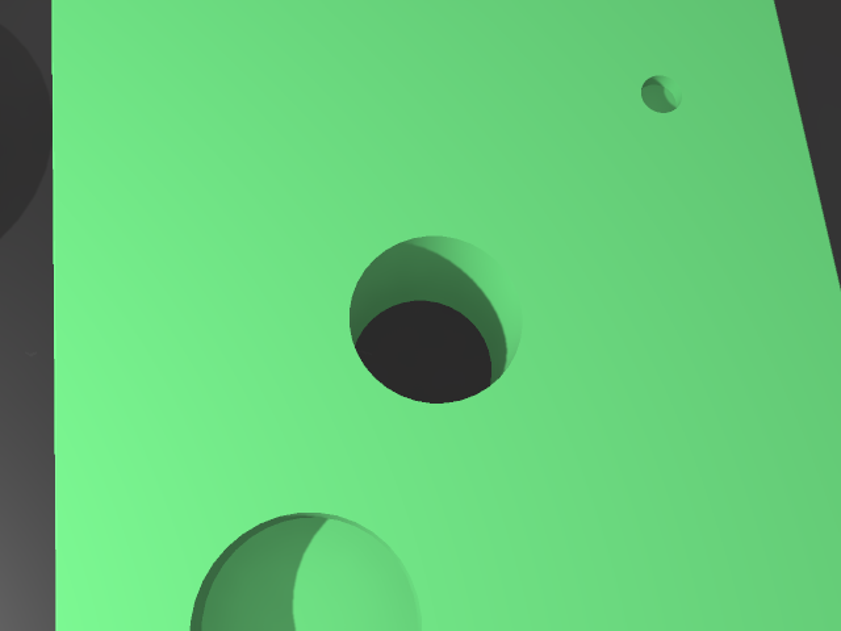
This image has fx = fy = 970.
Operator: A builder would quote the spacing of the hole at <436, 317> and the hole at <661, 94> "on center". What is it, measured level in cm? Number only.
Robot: 8.8
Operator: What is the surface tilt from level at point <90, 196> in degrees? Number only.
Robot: 0
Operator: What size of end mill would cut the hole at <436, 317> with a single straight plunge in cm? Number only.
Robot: 4.3
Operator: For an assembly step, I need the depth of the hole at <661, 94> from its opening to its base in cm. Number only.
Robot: 0.5
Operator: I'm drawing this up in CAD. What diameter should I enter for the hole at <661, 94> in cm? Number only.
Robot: 1.1
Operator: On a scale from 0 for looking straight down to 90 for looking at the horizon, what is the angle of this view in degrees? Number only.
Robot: 16
